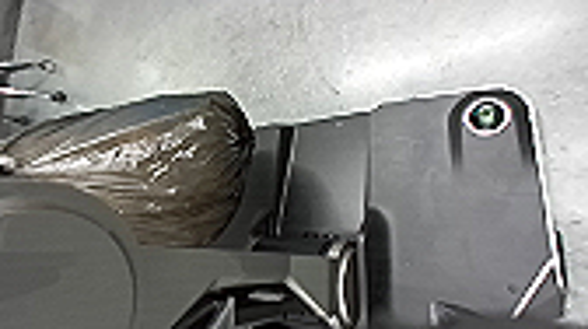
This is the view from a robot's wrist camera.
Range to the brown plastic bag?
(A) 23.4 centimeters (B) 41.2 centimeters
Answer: (B)
